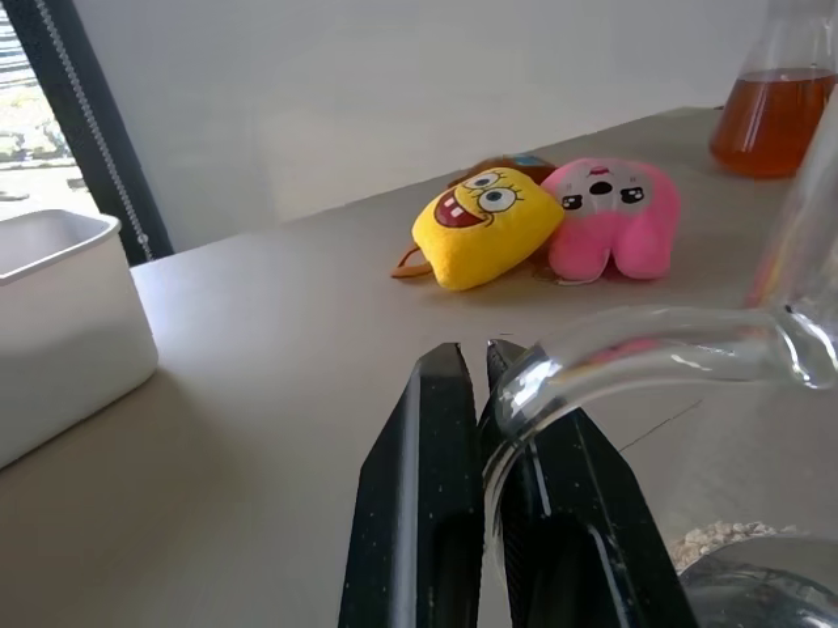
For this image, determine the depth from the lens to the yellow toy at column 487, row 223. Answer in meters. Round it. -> around 0.32 m
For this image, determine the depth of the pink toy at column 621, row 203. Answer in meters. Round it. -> around 0.32 m
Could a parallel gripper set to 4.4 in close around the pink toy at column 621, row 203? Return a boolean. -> true
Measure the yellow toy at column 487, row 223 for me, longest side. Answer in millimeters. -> around 111 mm
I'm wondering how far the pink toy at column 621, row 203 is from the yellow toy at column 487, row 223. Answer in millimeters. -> around 84 mm
